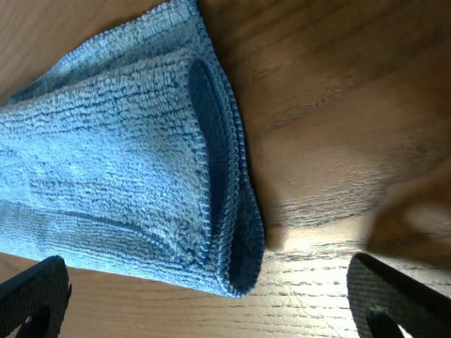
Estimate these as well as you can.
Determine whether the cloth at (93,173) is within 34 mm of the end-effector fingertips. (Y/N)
N
